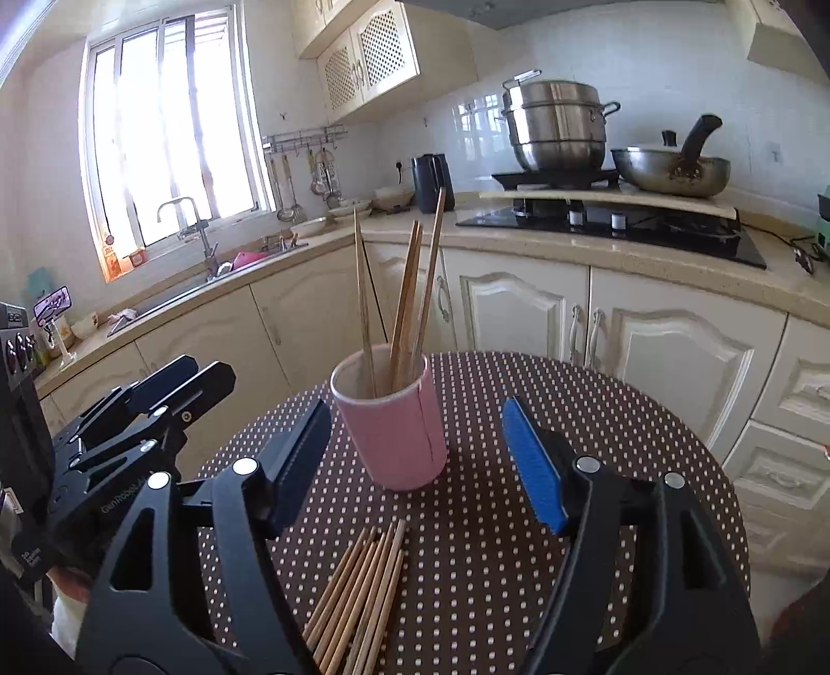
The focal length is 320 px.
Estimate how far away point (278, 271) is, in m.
0.965
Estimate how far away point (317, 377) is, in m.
1.143
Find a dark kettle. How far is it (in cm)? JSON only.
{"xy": [430, 172], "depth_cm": 110.6}
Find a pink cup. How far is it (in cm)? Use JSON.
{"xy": [396, 432], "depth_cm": 23.3}
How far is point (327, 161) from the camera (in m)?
1.504
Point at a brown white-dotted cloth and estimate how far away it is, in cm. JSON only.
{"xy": [482, 566], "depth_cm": 18.4}
